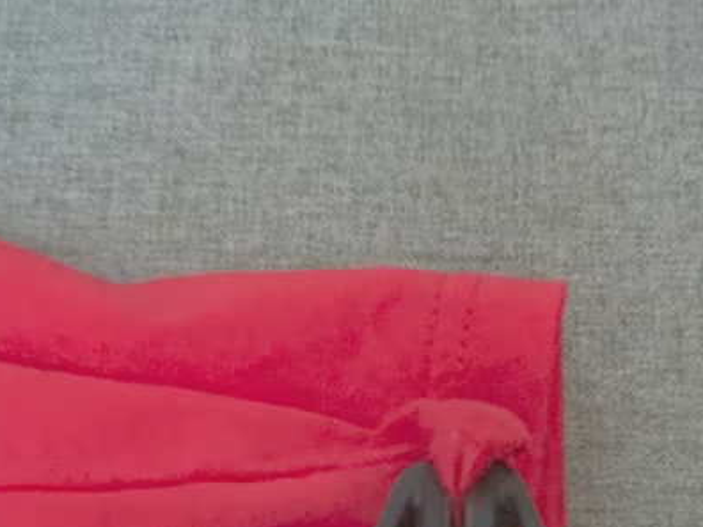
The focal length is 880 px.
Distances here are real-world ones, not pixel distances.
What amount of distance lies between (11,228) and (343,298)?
60mm

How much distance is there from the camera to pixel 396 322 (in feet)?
0.43

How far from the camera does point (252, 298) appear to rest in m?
0.14

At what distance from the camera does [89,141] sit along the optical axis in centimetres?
16.0

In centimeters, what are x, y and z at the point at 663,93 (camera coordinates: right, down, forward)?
(5.3, -2.9, 14.8)

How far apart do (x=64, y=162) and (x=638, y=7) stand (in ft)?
0.33

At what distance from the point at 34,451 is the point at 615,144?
0.335ft

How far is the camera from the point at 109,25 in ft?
0.55

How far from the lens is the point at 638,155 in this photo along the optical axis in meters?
0.14

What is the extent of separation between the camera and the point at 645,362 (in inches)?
5.19

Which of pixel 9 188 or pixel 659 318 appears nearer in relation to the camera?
pixel 659 318

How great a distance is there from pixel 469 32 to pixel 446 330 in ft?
0.19

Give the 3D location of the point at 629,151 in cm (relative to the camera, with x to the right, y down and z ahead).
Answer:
(4.6, -1.9, 14.4)

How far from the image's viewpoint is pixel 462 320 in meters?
0.13

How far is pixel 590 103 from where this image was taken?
0.15 metres

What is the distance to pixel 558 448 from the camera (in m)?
0.12

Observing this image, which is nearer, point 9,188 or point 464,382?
point 464,382

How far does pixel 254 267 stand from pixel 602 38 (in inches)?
2.80

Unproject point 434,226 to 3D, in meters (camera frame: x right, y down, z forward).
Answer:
(0.014, -0.006, 0.145)
